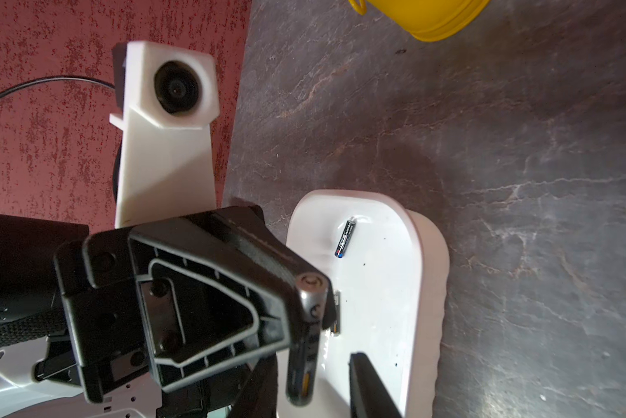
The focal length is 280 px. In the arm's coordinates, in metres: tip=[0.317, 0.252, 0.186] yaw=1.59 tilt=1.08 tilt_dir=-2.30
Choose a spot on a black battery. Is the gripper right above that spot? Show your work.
Black battery: pixel (300, 381)
Going straight down, the gripper lands at: (310, 370)
Offset right in the picture ≈ 0.006 m, ignoring height (the point only appears left of the landing spot because of the viewpoint)
Offset up in the picture ≈ 0.000 m
Picture right, in the arm's axes = (cos(yaw), sin(yaw)) = (cos(1.59), sin(1.59)) = (-0.019, 1.000)
Picture up, in the arm's axes = (-sin(yaw), cos(yaw)) = (-1.000, -0.019)
Move = offset right × picture right + offset up × picture up = 0.006 × (-0.019, 1.000) + 0.000 × (-1.000, -0.019) = (0.000, 0.006) m
Target = tip + move = (0.317, 0.252) + (0.000, 0.006) = (0.317, 0.258) m
Length of the move = √(0.000² + 0.006²) = 0.006 m
Lined up (within 0.02 m)? 0.006 < 0.02, so yes
